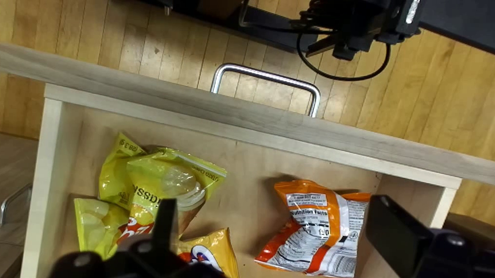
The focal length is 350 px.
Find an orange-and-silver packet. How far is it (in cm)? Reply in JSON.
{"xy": [319, 233], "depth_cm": 35.1}
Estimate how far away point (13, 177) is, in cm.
64.6
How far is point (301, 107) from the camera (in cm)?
110.0
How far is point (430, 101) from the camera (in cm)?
114.0
